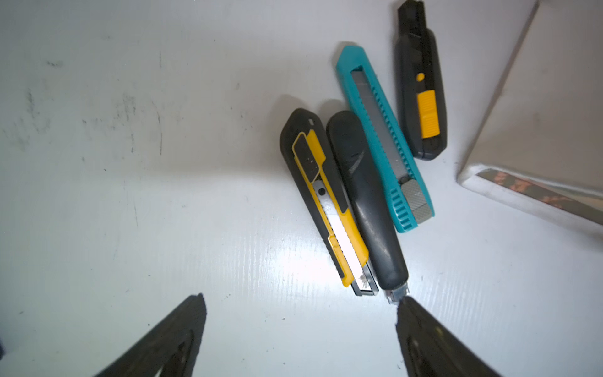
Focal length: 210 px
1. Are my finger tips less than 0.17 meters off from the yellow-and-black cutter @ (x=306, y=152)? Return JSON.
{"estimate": true}
